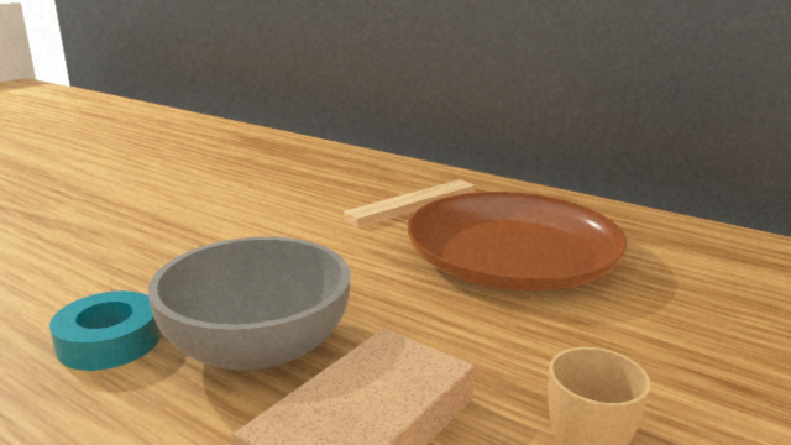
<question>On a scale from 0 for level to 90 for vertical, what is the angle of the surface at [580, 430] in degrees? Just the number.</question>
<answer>82</answer>
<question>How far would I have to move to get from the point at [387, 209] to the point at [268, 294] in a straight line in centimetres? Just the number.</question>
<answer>18</answer>
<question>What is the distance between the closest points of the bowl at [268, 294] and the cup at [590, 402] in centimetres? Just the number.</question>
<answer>12</answer>
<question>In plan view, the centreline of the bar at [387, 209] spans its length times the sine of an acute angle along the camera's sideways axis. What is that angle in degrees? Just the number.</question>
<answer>51</answer>
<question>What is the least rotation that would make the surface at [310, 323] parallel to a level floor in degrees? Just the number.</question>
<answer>87</answer>
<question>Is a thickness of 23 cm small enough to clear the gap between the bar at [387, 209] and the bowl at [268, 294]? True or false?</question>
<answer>False</answer>
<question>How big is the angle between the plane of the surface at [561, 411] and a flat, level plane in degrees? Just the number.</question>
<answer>84</answer>
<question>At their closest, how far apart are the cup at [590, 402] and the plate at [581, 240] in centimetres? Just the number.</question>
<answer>10</answer>
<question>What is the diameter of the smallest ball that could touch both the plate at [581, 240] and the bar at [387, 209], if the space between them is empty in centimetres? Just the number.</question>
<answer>3</answer>
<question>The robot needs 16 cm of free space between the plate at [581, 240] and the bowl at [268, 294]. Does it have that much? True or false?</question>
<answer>False</answer>
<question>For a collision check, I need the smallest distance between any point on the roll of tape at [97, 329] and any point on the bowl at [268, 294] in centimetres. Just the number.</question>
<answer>1</answer>
